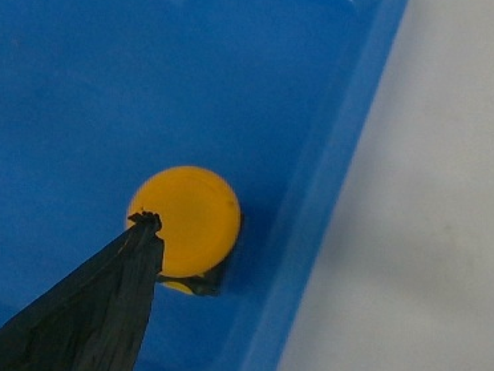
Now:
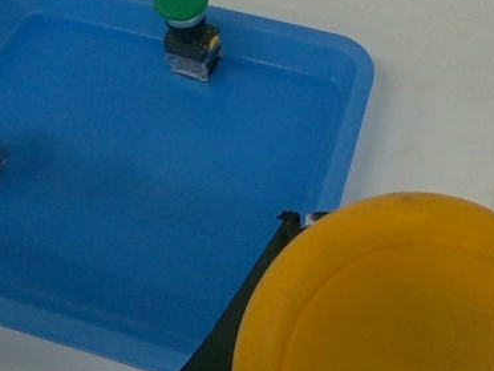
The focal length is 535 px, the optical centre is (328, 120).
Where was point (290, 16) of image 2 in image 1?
out of view
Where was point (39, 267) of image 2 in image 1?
out of view
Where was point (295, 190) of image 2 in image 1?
[284, 149]
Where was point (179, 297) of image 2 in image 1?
hidden
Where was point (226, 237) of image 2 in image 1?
hidden
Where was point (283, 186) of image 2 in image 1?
[268, 142]
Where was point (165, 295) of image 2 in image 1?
hidden
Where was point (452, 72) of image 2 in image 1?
out of view
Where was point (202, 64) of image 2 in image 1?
out of view
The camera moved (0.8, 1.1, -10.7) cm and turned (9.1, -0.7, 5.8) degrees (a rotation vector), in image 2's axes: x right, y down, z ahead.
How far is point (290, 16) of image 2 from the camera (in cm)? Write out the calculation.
Match in image 1: out of view, so can't triangulate
Depth by eye ≈ 46.8 cm
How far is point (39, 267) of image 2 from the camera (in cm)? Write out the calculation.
Match in image 1: out of view, so can't triangulate
Depth by eye ≈ 33.5 cm
